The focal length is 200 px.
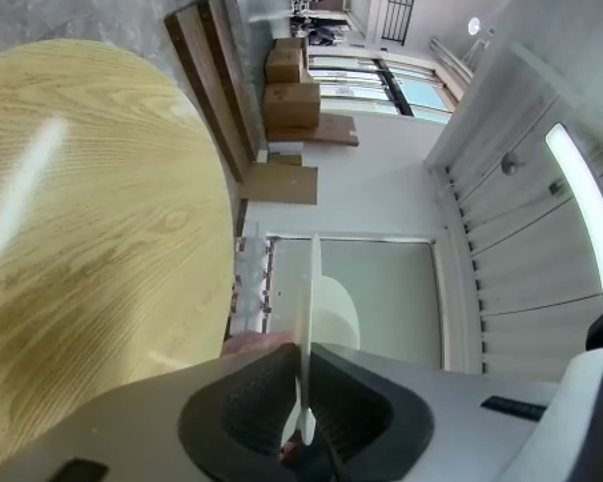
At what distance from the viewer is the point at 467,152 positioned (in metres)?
1.93

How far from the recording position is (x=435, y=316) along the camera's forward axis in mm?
2004

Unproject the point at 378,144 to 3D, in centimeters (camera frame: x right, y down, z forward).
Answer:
(112.6, -141.7, 268.3)

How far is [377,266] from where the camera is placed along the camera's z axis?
2.23m

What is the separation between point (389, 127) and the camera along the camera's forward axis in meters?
2.82

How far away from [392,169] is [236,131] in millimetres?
2010

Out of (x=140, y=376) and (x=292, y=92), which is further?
(x=292, y=92)

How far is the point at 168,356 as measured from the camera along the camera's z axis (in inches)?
9.71

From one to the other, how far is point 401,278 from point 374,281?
333mm

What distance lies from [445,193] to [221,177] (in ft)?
9.19

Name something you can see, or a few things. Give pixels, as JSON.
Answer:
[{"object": "table", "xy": [39, 240]}]

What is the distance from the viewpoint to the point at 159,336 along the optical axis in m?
0.23

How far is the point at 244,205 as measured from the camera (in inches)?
93.27

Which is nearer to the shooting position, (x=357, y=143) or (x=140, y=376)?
(x=140, y=376)

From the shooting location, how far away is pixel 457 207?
2180mm

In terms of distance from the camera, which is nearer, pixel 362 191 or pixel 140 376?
pixel 140 376

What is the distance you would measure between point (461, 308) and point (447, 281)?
0.35 metres

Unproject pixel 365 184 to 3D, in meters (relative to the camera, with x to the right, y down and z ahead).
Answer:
(0.809, -0.722, 2.444)
